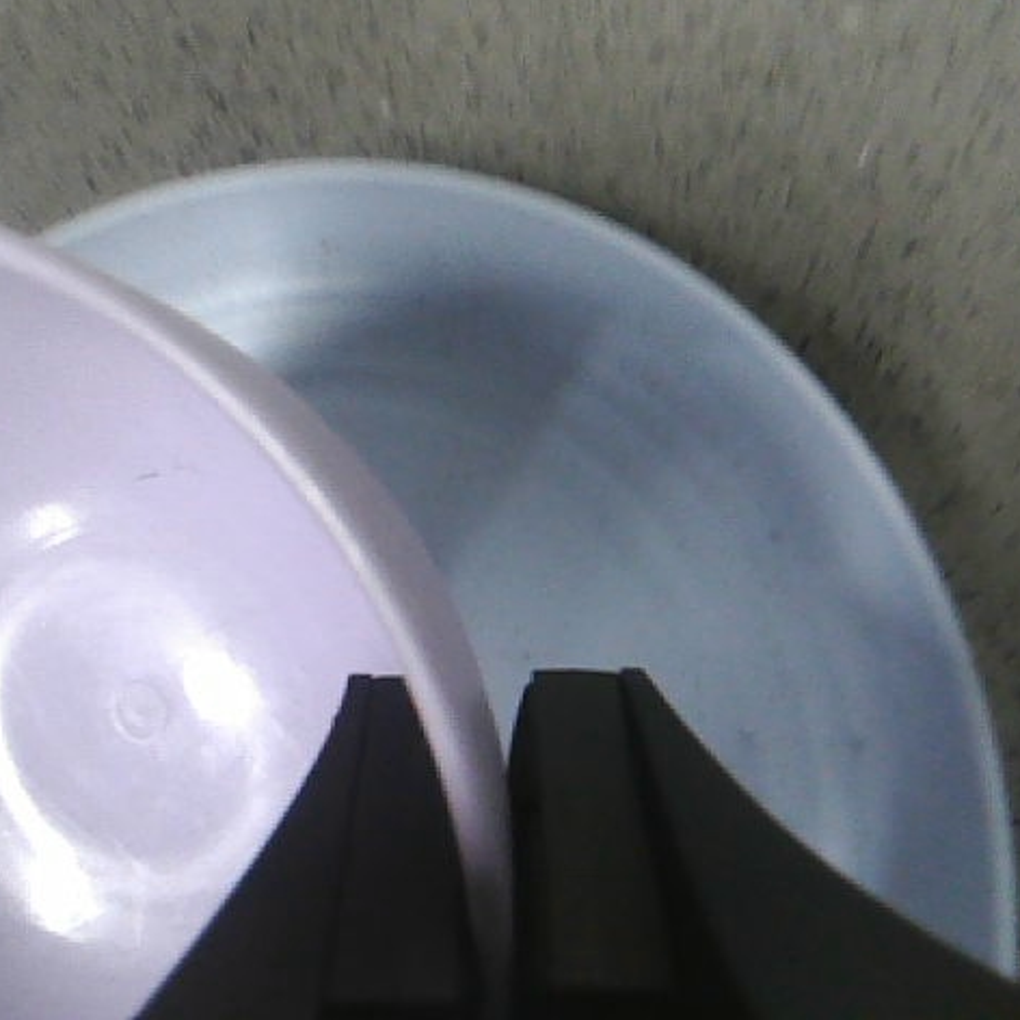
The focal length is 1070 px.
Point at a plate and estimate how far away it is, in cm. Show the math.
Location: (636, 489)
Opposite edges: (296, 162), (1015, 945)
Size in pixels = √((1015 − 296)² + (945 − 162)²) = 1063 px
True size ≈ 16.5 cm
Distance from the camera = focal length × true size ÷ size in pixels = 1070 × 16.5 ÷ 1063 = 16.6 cm
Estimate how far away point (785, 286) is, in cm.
19.5
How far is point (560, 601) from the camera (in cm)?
18.2
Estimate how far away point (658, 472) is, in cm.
18.0
